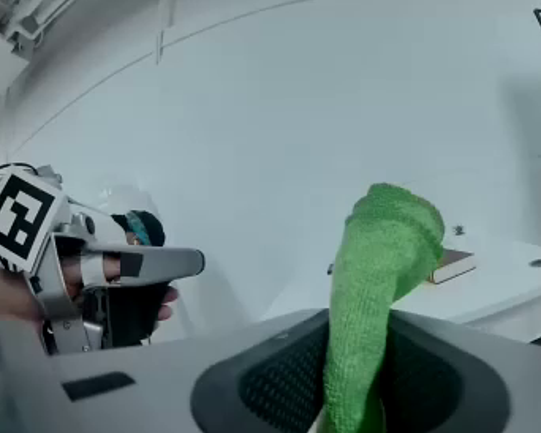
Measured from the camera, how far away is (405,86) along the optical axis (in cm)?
89.3

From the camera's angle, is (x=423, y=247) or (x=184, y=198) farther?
(x=184, y=198)

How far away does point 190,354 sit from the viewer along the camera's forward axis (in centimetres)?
7.7

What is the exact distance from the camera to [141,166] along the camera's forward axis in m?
1.383

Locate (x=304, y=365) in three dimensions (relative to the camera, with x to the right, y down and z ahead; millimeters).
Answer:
(9, 57, 85)

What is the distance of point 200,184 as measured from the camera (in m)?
1.250

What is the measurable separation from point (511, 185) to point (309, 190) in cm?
99.9

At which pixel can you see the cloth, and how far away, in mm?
(369,343), 80 mm

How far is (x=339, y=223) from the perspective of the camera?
1.028 m

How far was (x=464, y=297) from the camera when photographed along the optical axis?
1.360 ft

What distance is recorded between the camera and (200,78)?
1.240m

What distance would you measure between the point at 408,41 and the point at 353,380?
138.1cm

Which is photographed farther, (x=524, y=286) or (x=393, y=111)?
(x=393, y=111)

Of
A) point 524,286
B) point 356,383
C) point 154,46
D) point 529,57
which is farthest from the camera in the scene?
point 154,46

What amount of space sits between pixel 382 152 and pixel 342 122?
0.232 metres

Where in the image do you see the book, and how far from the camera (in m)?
[453, 263], 0.530 m

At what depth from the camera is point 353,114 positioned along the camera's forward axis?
0.984 metres

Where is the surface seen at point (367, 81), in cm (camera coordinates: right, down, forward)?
(42.3, -64.6, 95.4)

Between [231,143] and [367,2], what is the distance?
1.063 metres
